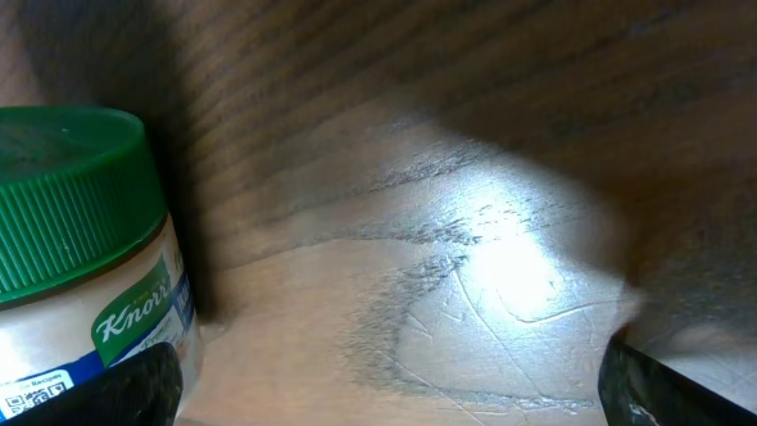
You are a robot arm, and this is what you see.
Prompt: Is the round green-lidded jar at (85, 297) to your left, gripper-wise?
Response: Yes.

